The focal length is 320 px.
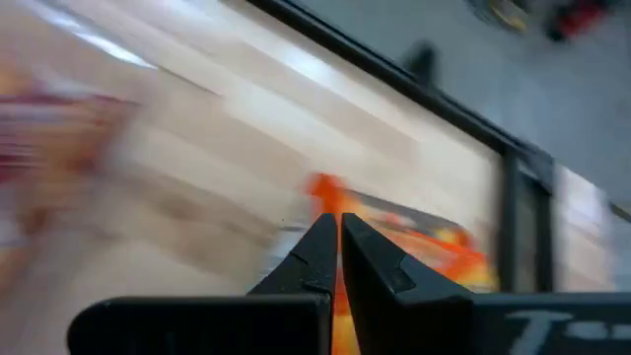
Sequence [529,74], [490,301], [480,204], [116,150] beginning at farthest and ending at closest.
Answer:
[529,74]
[480,204]
[116,150]
[490,301]

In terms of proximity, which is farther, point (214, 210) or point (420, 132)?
point (420, 132)

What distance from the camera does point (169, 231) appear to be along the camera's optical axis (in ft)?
0.795

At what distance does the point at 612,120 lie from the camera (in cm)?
191.5

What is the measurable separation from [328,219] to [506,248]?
31.3 centimetres

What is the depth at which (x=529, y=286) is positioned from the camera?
32.8 centimetres

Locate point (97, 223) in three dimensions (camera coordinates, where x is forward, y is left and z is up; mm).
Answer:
(228, 155, -34)

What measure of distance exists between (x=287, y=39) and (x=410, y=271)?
32.5 cm

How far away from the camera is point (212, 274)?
0.795 feet

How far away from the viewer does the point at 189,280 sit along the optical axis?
236mm

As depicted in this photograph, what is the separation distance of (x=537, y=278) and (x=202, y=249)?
335 millimetres

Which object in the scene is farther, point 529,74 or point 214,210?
point 529,74

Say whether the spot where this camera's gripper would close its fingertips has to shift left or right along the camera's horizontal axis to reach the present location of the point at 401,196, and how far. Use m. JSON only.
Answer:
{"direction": "right", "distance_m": 0.077}

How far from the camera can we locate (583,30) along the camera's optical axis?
7.212 ft

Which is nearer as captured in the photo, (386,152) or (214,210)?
(214,210)

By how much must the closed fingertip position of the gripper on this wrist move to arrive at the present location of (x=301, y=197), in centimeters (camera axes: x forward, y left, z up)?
(17.9, 2.2, -0.1)

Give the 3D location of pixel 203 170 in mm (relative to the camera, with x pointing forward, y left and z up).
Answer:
(267, 92, 5)

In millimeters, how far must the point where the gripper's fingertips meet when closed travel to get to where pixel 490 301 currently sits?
73

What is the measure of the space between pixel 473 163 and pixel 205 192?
29.7 cm

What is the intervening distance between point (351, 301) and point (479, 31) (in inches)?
81.37

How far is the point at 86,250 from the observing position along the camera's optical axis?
0.220 m

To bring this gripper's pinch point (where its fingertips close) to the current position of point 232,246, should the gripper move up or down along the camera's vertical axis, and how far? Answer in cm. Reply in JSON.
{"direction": "down", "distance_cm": 3.7}

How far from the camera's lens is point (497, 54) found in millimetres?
1724

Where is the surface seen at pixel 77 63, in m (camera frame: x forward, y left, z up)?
(0.262, 0.194, 0.092)

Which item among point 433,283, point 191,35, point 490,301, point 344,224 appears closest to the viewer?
point 490,301

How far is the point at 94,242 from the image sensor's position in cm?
22.3

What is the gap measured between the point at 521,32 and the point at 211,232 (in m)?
2.342
